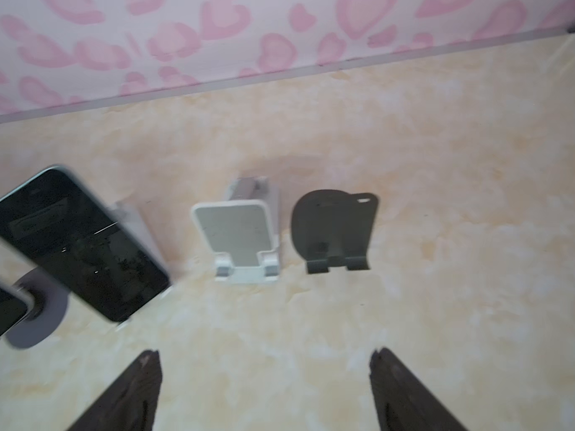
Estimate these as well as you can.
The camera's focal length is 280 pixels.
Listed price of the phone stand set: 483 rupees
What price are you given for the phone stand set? The phone stand set is listed at 483 rupees.
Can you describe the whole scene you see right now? I'm looking down at a beige, marble-patterned surface with a white stand and a dark grey stand near the middle. On the left, a dark phone-like object rests on a white support, with part of another dark item and a round grey base beside it. A pink heart-patterned backdrop runs along the top, and the dark tips of my gripper show at the bottom.
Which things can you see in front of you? I can see a white stand, a dark grey stand, a dark phone-like object on a white support, and part of another dark item with a round grey base.
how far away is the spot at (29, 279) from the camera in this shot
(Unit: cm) 31.4 centimeters
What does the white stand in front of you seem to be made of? Probably plastic
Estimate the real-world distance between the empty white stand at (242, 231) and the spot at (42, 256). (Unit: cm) 16.5 centimeters
